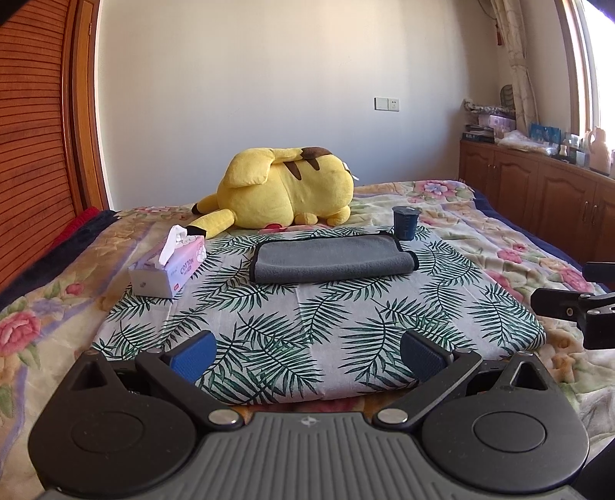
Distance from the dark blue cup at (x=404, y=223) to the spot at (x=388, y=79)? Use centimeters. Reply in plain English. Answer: The estimated distance from the dark blue cup at (x=404, y=223) to the spot at (x=388, y=79) is 144.0 centimeters.
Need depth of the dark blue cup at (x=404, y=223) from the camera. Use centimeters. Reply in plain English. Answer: The camera is separated from the dark blue cup at (x=404, y=223) by 61.1 centimeters.
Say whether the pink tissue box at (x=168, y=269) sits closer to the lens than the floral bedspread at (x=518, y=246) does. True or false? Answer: true
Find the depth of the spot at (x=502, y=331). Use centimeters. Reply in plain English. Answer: The camera sees the spot at (x=502, y=331) at a depth of 32.8 centimeters.
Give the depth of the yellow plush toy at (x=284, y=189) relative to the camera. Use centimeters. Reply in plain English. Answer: The yellow plush toy at (x=284, y=189) is at a depth of 75.1 centimeters.
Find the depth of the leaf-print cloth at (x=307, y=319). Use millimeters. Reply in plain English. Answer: Measured from the camera, the leaf-print cloth at (x=307, y=319) is 386 millimeters away.
